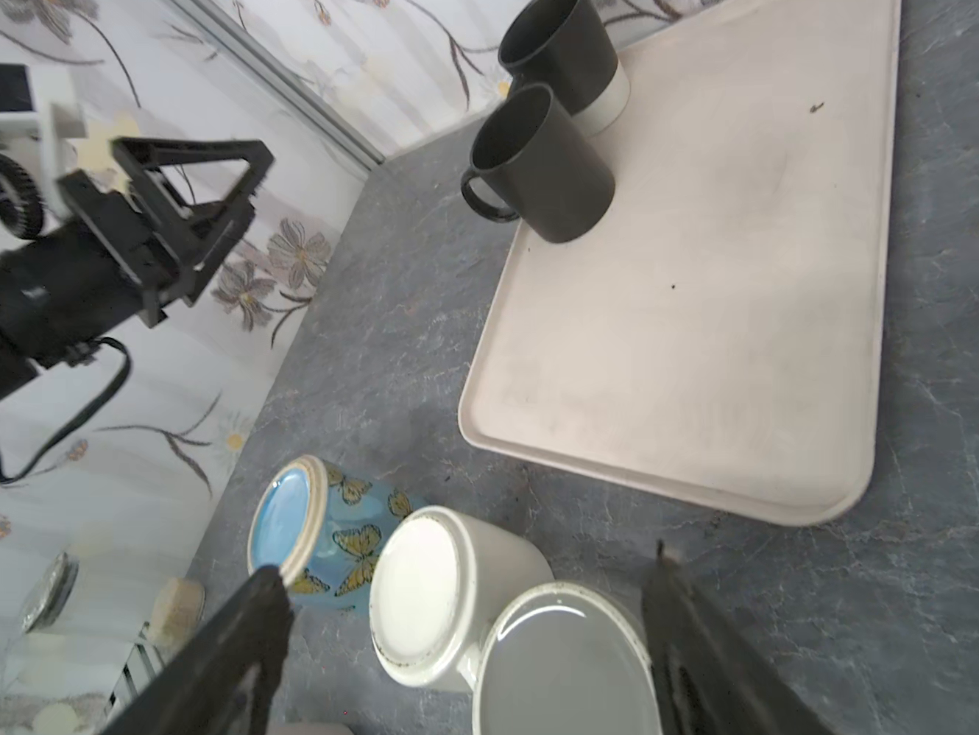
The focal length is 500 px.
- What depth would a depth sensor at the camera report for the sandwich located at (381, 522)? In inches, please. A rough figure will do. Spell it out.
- Sandwich not found
